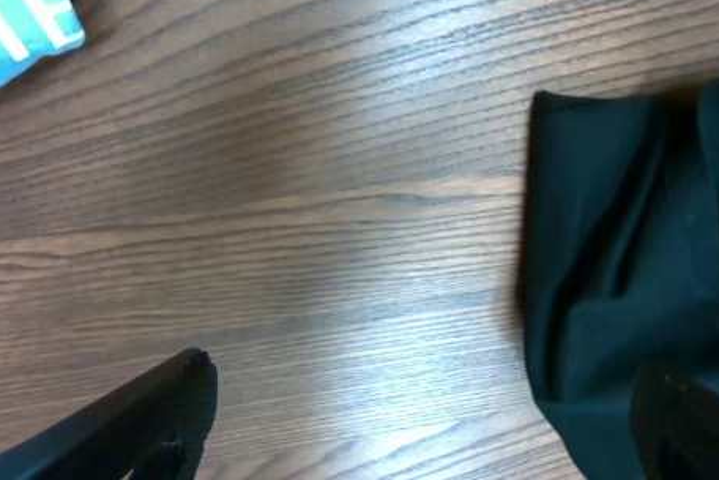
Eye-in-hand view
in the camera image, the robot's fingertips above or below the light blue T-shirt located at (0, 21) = Below.
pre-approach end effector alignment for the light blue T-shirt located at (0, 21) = Left 15.7 centimeters / up 4.8 centimeters.
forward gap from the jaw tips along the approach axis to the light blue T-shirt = 12.5 centimeters.
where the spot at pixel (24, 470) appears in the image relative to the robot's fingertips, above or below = Below.
